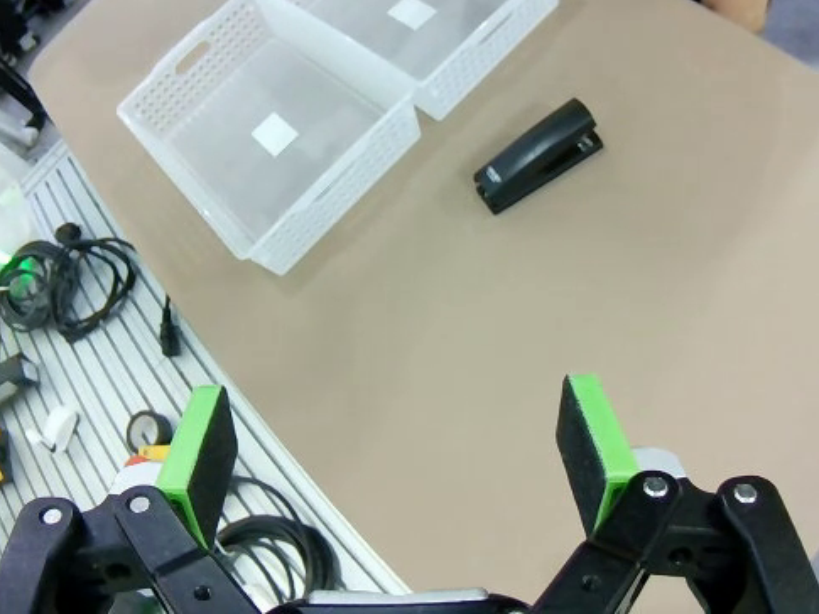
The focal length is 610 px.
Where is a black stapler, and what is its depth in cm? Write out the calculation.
Location: (561, 140)
Edge pixels: (480, 194), (593, 119)
Apparent span = √((593 - 480)² + (194 - 119)²) = 136 px
Real span ≈ 11.5 cm
Distance from the camera = focal length · real span / apparent span = 610 · 11.5 / 136 = 51.6 cm
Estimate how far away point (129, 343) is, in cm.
76.0
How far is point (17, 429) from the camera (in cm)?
75.1
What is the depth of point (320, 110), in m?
0.644
